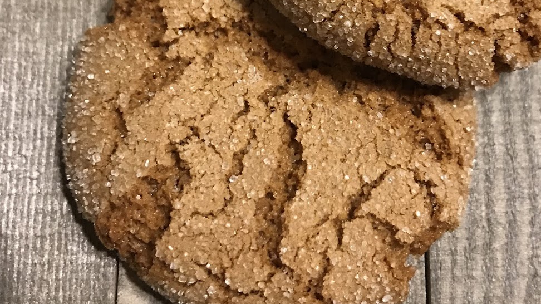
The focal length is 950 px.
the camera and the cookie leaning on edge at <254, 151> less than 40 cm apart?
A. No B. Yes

B. Yes

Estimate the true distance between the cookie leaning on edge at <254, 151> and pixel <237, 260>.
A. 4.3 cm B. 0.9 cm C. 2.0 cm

C. 2.0 cm

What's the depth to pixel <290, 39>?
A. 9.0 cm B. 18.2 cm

B. 18.2 cm

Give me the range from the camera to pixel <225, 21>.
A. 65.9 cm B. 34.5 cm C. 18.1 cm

C. 18.1 cm

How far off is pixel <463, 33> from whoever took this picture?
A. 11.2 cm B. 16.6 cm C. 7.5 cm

B. 16.6 cm

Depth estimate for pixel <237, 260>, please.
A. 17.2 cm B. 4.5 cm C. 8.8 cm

A. 17.2 cm

